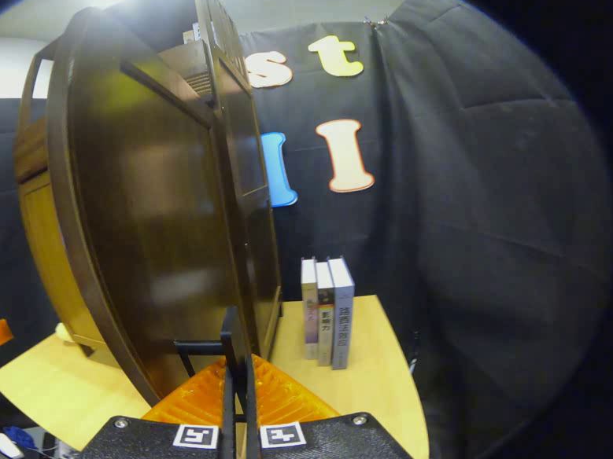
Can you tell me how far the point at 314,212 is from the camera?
0.987 meters

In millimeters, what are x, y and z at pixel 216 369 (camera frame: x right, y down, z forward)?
(-44, 86, 110)

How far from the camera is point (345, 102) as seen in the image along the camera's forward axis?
92.1cm

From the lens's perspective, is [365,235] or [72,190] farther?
[365,235]

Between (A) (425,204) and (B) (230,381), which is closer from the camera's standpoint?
(B) (230,381)

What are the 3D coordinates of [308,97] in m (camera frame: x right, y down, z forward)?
(0.043, -0.610, 0.904)

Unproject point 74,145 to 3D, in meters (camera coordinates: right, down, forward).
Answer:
(-0.097, -0.046, 0.069)

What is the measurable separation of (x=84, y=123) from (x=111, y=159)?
0.028m

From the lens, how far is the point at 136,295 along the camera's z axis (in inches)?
4.19

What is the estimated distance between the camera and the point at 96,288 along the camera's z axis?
0.082 meters

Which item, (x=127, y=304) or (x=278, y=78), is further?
(x=278, y=78)

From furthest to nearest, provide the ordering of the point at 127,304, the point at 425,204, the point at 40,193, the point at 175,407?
the point at 425,204 > the point at 40,193 > the point at 127,304 > the point at 175,407

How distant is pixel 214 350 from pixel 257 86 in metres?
1.069

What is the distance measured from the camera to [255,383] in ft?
0.335

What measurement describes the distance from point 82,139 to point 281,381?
167 millimetres

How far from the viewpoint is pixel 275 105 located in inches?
35.30

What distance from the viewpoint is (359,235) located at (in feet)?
3.323

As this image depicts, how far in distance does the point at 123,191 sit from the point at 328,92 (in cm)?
103.6

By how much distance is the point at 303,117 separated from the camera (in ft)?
3.017

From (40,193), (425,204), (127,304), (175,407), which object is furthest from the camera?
(425,204)

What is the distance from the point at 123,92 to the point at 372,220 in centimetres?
98.5

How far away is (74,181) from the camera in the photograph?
7.2 centimetres

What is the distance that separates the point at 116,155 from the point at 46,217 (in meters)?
0.448
